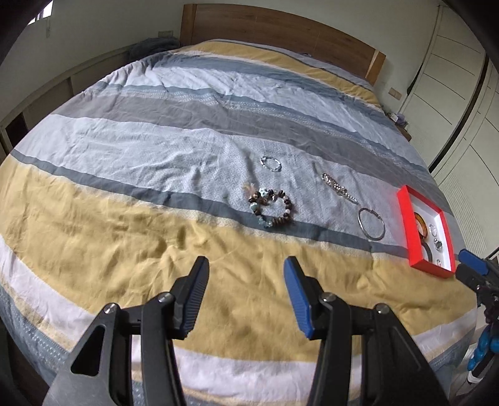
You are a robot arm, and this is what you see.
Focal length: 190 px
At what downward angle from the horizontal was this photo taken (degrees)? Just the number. 51
